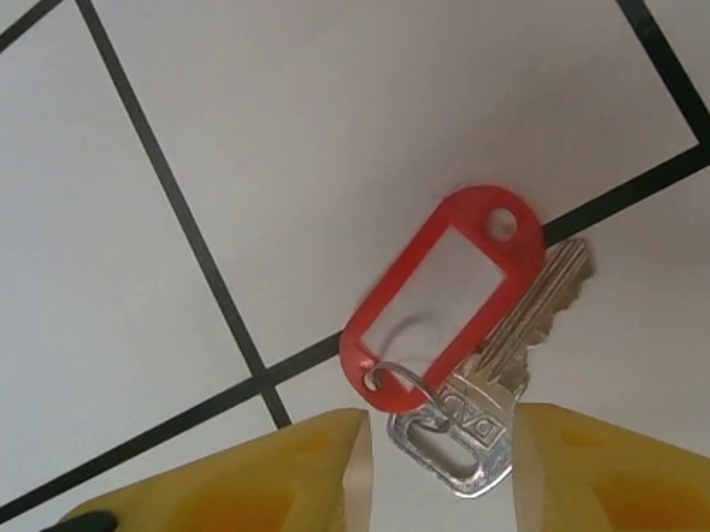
Question: Which way, left or right, is the correct direction to pan the camera to centre the red-tagged key at (467,267)?
[1] right
[2] left
Answer: [1] right

Question: If the photo were flipped vertically, which side would the red key at (486,216) be on, left or right?
[1] left
[2] right
Answer: [2] right

Question: Stitching this image onto the left end of a panorama, would the red-tagged key at (467,267) sit nearer the stitch line than the far edge?
[1] no
[2] yes
Answer: [2] yes

